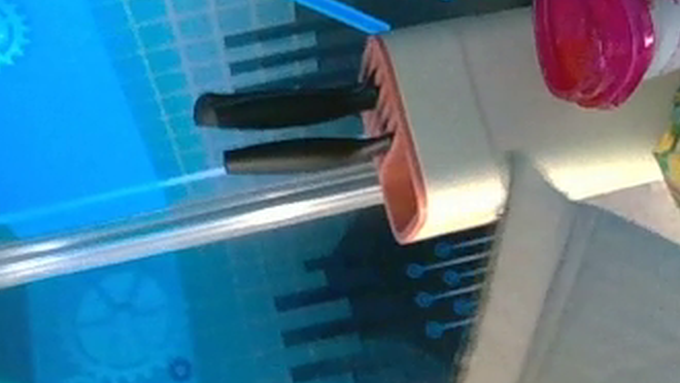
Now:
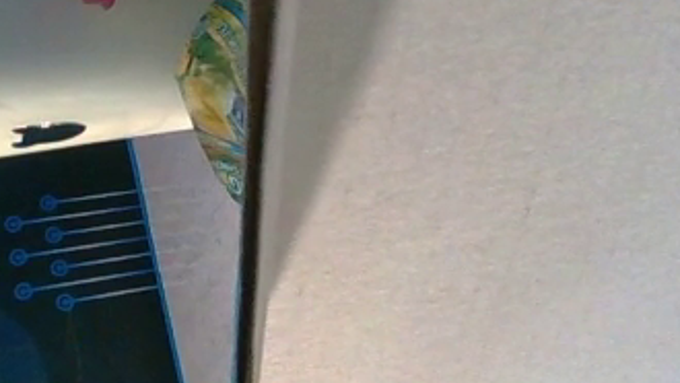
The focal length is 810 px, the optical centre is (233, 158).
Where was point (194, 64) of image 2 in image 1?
out of view
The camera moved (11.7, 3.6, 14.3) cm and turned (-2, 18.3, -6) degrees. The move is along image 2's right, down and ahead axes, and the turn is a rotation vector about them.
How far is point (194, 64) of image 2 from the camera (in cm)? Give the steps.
Same point in image 1: out of view, so can't triangulate
Depth by eye ≈ 37.5 cm
